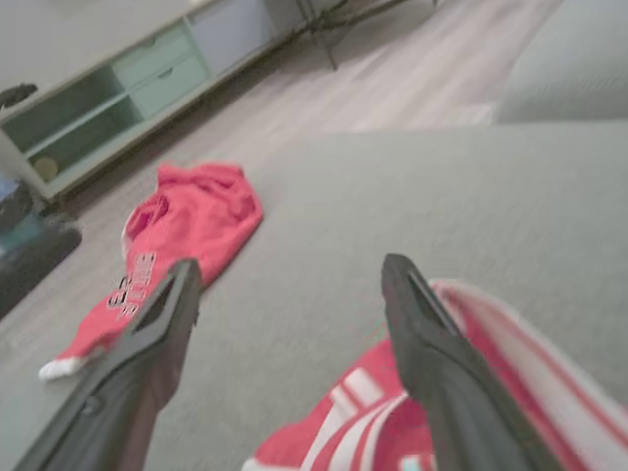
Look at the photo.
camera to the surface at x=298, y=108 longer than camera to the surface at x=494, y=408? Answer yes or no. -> yes
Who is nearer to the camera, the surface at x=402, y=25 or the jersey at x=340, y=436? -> the jersey at x=340, y=436
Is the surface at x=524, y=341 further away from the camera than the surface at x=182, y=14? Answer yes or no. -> no
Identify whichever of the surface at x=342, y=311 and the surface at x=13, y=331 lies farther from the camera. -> the surface at x=13, y=331
